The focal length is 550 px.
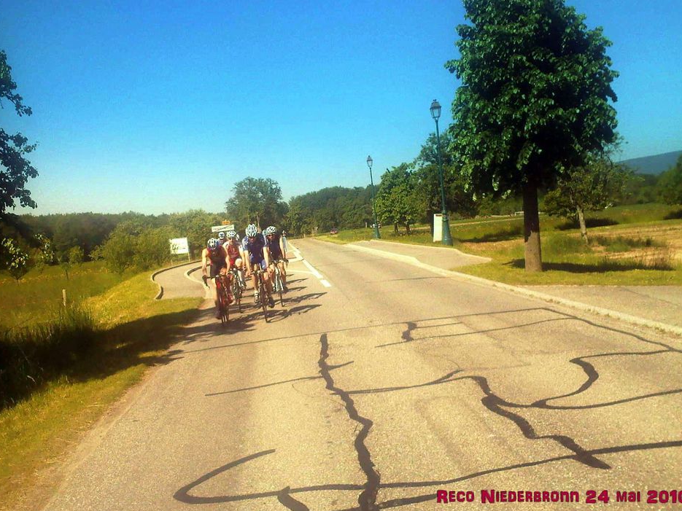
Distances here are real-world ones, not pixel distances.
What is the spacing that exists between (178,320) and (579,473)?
12136 mm

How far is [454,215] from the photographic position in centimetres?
5949

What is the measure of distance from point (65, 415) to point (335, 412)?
3607 mm

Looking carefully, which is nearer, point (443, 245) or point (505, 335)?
point (505, 335)

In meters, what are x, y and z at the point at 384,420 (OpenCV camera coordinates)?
(0.41, 1.54, 5.09)

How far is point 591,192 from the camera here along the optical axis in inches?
1297

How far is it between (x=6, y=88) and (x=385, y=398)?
8.88 m

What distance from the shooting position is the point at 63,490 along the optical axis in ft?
14.8

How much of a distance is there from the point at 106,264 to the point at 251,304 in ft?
109

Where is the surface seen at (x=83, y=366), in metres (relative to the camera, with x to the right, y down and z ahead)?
(-4.51, 1.95, 9.57)

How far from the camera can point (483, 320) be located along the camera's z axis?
9450mm

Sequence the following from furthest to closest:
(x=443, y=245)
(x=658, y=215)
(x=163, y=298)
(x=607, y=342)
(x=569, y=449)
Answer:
1. (x=658, y=215)
2. (x=443, y=245)
3. (x=163, y=298)
4. (x=607, y=342)
5. (x=569, y=449)

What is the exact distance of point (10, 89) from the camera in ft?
32.5

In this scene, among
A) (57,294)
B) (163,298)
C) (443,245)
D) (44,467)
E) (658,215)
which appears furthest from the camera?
(658,215)

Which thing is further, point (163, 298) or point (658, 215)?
point (658, 215)

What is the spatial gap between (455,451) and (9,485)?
3.88 metres

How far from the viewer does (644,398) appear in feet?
16.3

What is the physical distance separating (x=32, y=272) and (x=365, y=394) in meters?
48.2

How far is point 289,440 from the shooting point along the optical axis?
489 cm

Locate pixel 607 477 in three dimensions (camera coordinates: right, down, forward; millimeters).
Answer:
(1764, 1466, 3613)

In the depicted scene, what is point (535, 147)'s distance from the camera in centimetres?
1308

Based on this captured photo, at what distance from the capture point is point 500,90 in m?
13.6

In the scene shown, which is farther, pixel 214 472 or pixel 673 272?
pixel 673 272
